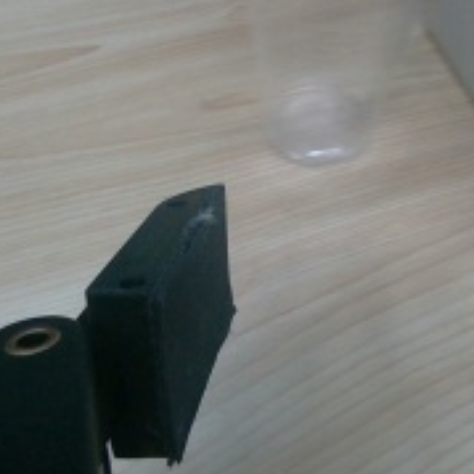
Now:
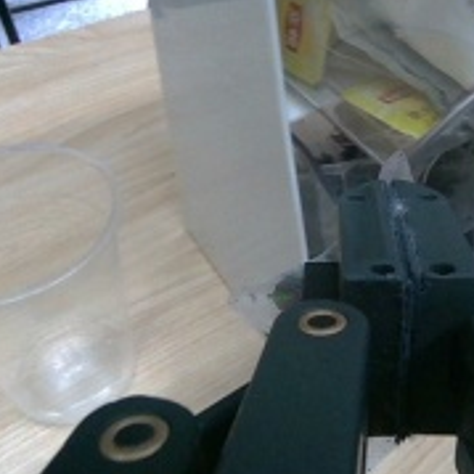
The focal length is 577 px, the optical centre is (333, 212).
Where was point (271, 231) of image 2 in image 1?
out of view
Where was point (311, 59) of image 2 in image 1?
out of view
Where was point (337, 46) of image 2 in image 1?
out of view
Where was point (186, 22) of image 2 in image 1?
out of view
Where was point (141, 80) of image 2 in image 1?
out of view
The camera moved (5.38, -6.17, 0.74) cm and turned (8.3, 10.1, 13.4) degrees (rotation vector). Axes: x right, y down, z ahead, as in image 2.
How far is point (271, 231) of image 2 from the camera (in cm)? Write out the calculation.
In image 1: out of view, so can't triangulate
Estimated depth ≈ 20.2 cm
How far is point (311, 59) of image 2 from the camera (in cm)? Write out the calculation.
In image 1: out of view, so can't triangulate
Estimated depth ≈ 16.4 cm
